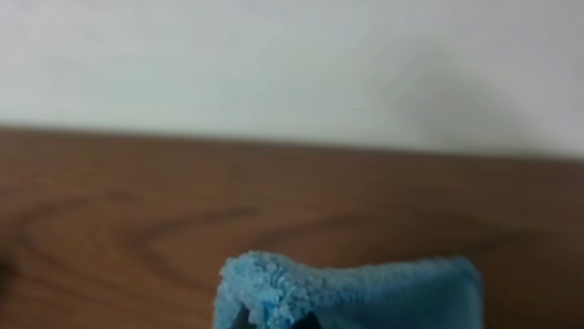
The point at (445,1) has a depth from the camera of 10.5 inches.
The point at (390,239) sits 11.6 inches from the camera.
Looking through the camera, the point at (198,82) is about 13.5 inches away.
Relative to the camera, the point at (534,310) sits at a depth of 10.2 inches.
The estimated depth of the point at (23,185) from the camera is 13.8 inches.
